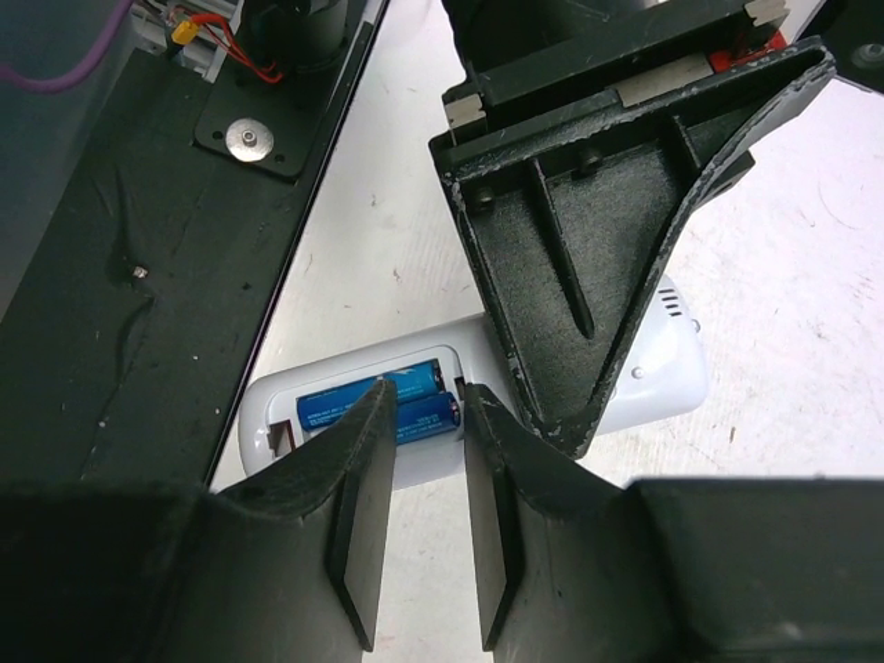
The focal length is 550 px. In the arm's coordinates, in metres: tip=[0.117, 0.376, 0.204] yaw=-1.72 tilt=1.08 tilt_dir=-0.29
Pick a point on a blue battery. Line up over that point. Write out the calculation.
Blue battery: at (434, 415)
Going straight down, the gripper lands at: (422, 399)
Offset right in the image ≈ 0.003 m
Offset up in the image ≈ -0.005 m
Image right, in the arm's axes = (cos(yaw), sin(yaw)) = (cos(-1.72), sin(-1.72)) = (-0.149, -0.989)
Image up, in the arm's axes = (-sin(yaw), cos(yaw)) = (0.989, -0.149)
Move = offset right × image right + offset up × image up = 0.003 × (-0.149, -0.989) + (-0.005) × (0.989, -0.149) = (-0.005, -0.002) m
Goal = tip + move = (0.117, 0.376) + (-0.005, -0.002) = (0.112, 0.374) m
Distance to move = √((-0.005)² + (-0.002)²) = 0.005 m
Lined up already (within 0.02 m)? 0.005 < 0.02, so yes
